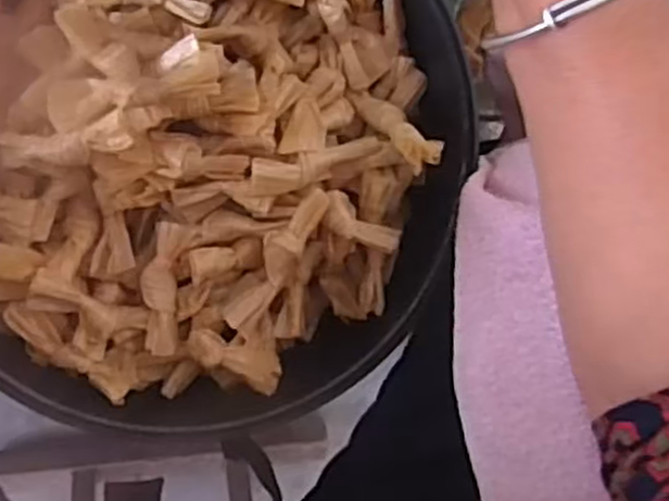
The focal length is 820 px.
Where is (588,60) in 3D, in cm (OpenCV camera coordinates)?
(8.0, -6.1, 26.1)

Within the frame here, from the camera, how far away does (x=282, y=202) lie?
44.4cm

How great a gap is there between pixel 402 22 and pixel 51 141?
202 millimetres

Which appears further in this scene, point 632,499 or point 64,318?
point 64,318

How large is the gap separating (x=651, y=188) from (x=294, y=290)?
0.22 metres

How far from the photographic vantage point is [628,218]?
27.9cm

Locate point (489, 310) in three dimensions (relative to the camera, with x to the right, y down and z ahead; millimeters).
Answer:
(68, 26, 374)

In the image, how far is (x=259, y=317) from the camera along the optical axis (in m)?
0.45

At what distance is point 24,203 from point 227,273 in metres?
0.12

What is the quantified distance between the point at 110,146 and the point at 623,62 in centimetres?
22.6

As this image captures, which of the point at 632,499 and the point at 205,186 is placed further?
the point at 205,186

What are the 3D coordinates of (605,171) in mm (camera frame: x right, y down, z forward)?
(90, -27, 278)

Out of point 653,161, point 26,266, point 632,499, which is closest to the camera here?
point 653,161

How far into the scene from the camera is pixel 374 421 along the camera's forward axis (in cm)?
46.0

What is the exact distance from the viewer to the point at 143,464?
29.75 inches

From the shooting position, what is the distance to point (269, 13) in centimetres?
44.7

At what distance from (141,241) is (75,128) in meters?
0.09

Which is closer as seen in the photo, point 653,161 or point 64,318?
point 653,161

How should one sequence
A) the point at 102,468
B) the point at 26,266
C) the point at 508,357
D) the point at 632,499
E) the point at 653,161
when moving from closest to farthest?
the point at 653,161 < the point at 632,499 < the point at 508,357 < the point at 26,266 < the point at 102,468

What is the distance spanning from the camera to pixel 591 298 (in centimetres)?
29.8

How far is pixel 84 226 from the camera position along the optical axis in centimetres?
43.1

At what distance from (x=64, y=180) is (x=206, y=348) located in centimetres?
11.6

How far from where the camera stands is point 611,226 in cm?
28.3
